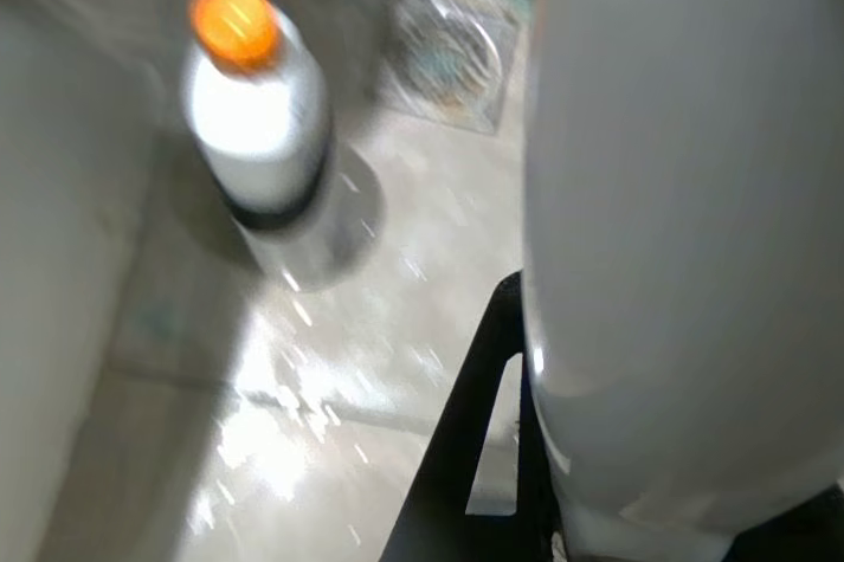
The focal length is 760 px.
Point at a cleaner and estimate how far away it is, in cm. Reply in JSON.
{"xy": [255, 85], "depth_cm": 31.4}
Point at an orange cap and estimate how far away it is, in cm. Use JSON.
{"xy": [233, 20], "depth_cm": 28.9}
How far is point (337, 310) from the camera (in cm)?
54.8
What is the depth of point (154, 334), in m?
0.519
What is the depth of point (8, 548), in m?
0.454
